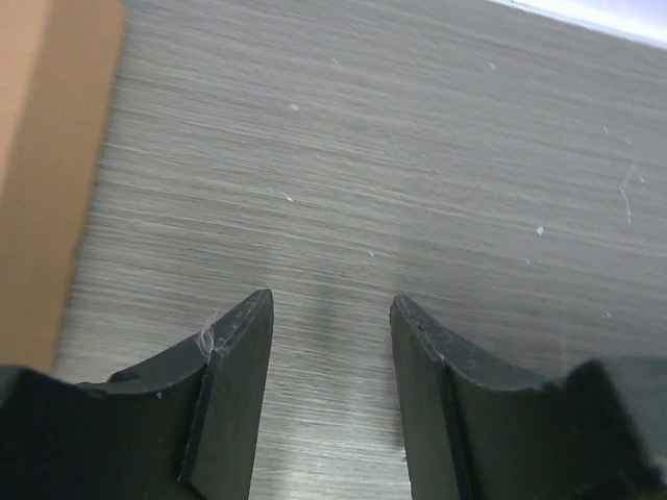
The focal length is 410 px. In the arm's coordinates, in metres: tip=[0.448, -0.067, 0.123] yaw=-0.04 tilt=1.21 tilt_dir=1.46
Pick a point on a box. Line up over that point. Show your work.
Box: at (60, 46)
Where the gripper would land: (295, 334)
Error right in the picture ≈ -0.147 m
Error up in the picture ≈ 0.154 m
Picture right, in the arm's axes = (cos(yaw), sin(yaw)) = (cos(-0.04), sin(-0.04)) = (0.999, -0.040)
Picture up, in the arm's axes = (-sin(yaw), cos(yaw)) = (0.040, 0.999)
Move = error right × picture right + error up × picture up = -0.147 × (0.999, -0.040) + 0.154 × (0.040, 0.999) = (-0.141, 0.160) m
Goal = tip + move = (0.448, -0.067) + (-0.141, 0.160) = (0.307, 0.093) m
Distance to move = √((-0.141)² + 0.160²) = 0.213 m
Lined up already (within 0.02 m)? 0.213 ≥ 0.02, so no
